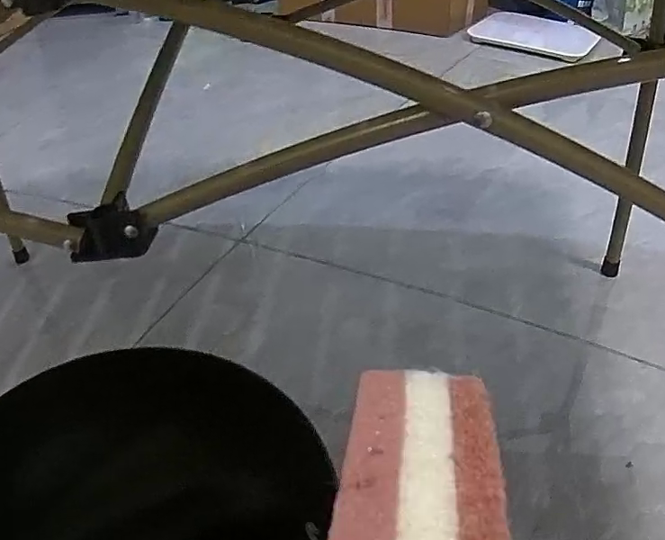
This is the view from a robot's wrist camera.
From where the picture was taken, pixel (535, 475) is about 57.2 centimetres away.
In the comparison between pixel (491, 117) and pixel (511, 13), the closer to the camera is pixel (491, 117).
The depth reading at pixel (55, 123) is 135.3 centimetres.
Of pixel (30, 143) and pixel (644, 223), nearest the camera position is pixel (644, 223).
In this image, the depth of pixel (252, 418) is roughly 33.0 centimetres.
